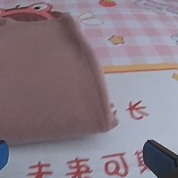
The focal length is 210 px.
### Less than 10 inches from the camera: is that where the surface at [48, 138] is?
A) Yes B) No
A) Yes

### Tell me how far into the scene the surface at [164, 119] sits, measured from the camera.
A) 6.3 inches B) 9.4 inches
B) 9.4 inches

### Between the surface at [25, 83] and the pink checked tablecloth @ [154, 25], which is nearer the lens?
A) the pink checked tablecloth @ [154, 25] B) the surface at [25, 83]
B) the surface at [25, 83]

